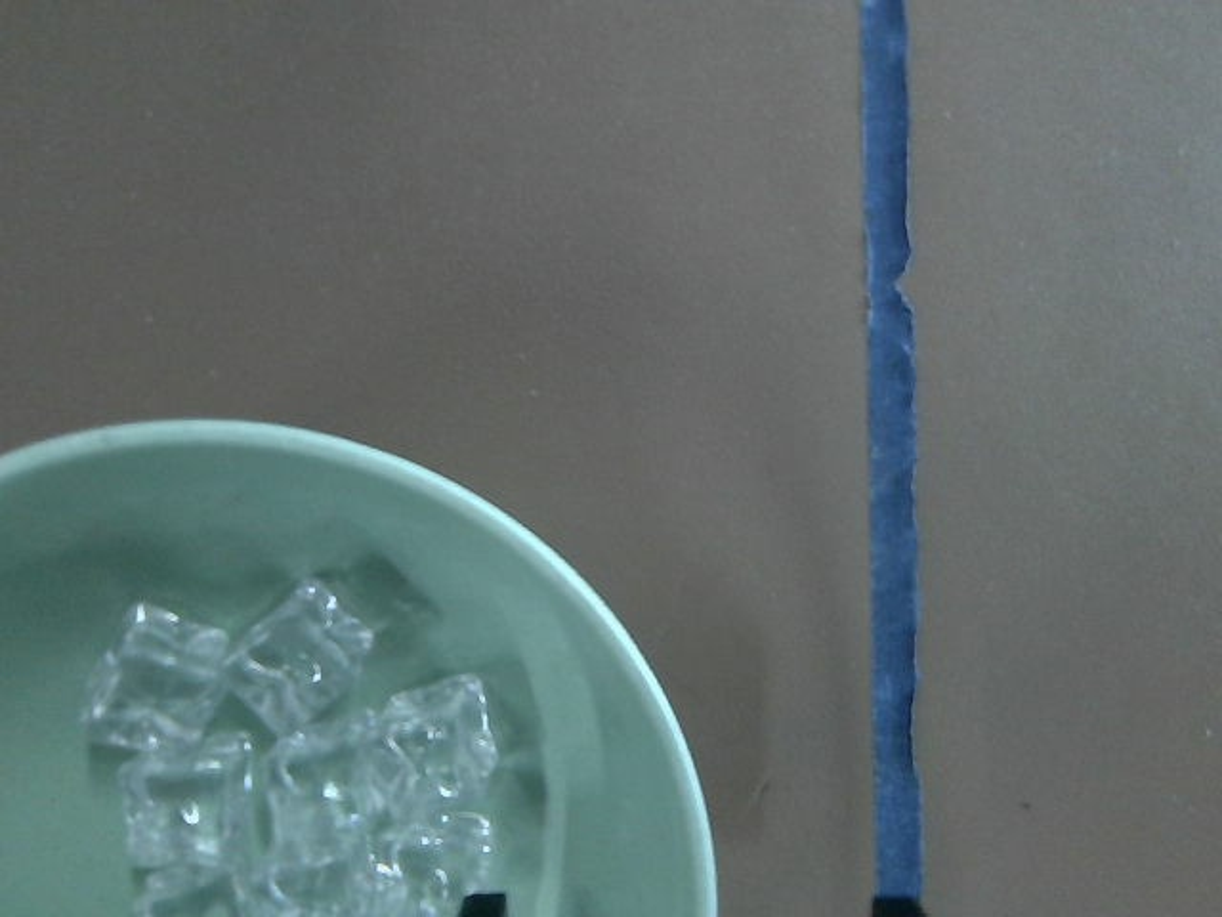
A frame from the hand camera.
open gripper how much for the ice at (155, 686), in centimetres? Format: JSON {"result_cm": 2.1}
Find the distance between the ice at (155, 686) and the camera. (in centimetres) Format: JSON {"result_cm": 15.6}
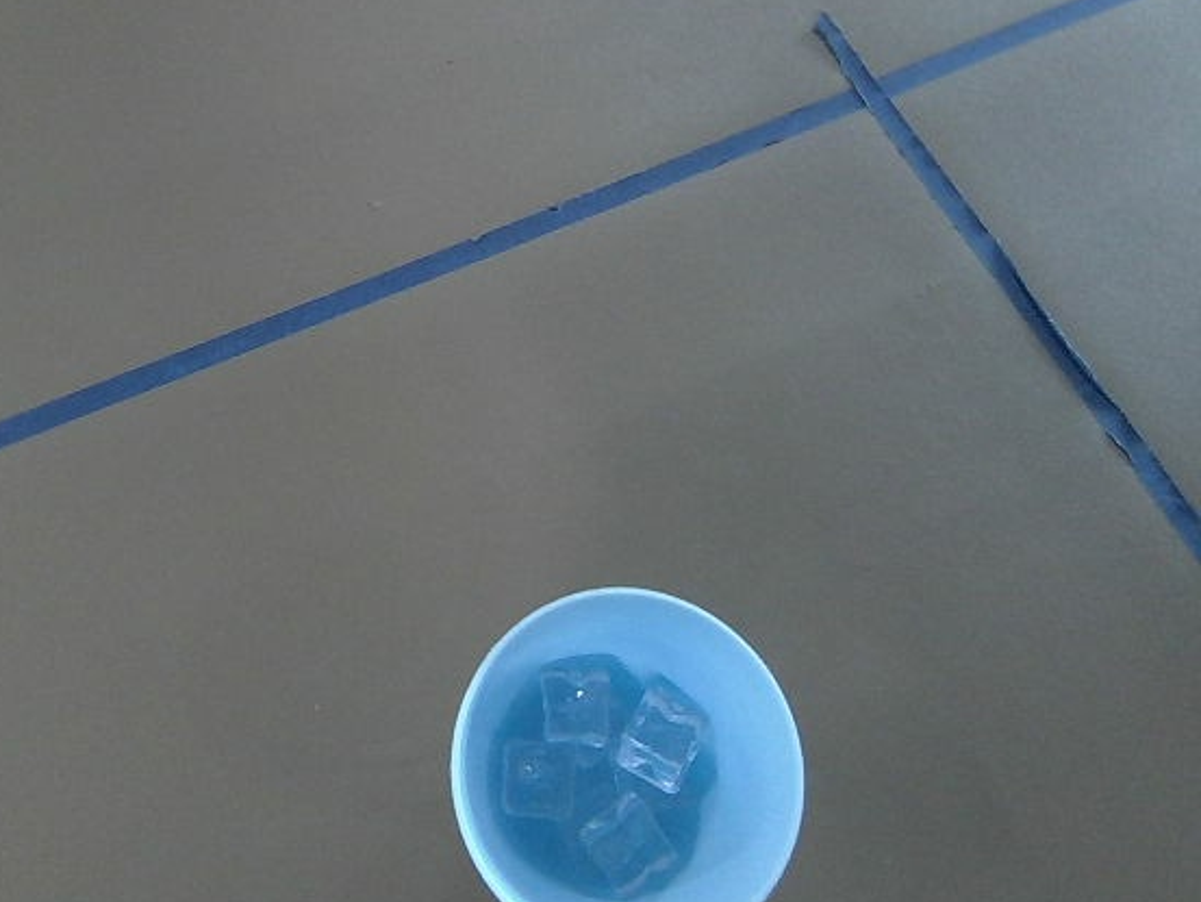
Find the distance between the ice at (663, 737) and the camera. (in centimetres) Format: JSON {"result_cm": 27.1}
